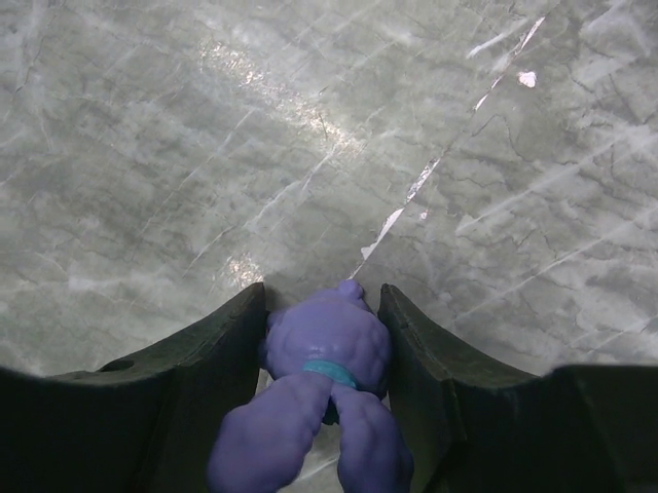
Prompt: Find the depth of pixel (229,101).
Response: 150 mm.

Prompt: What's the camera's distance to pixel (558,337)?
Response: 150 mm.

Prompt: Does the camera see pixel (344,355) at a greater distance than pixel (552,215)? Write 1 for yes and 0 for no.
Response: 0

Prompt: Checking: how far is pixel (484,117) from my camera right now?
Response: 146 mm.

